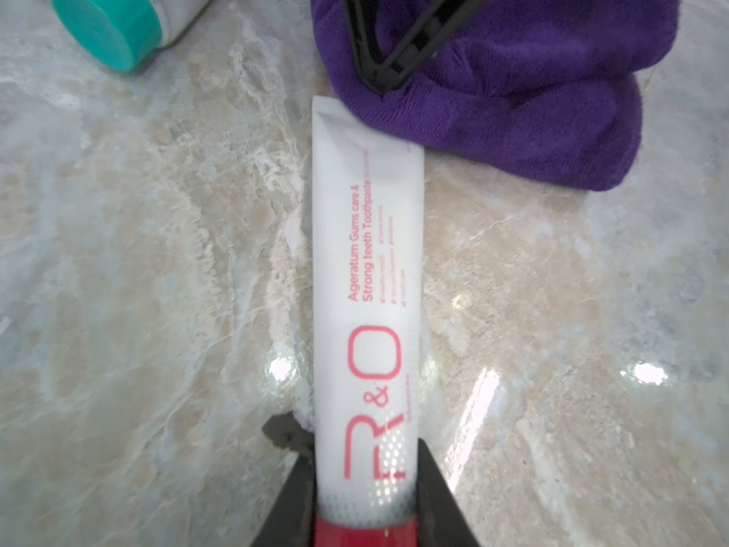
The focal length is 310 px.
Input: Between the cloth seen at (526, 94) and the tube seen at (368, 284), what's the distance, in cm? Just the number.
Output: 10.3
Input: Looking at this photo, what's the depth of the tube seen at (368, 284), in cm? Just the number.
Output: 9.4
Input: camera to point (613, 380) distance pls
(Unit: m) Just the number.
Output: 0.117
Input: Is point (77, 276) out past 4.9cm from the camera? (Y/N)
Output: Y.
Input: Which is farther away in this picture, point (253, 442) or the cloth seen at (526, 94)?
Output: cloth seen at (526, 94)
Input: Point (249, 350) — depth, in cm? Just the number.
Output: 10.5
